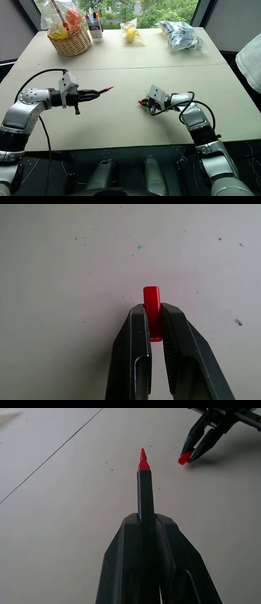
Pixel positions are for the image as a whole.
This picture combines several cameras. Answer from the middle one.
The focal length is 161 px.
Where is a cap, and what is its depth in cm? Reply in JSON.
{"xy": [152, 302], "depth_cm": 9.1}
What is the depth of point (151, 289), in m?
0.09
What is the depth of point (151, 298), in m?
0.09
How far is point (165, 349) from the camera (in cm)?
7.7
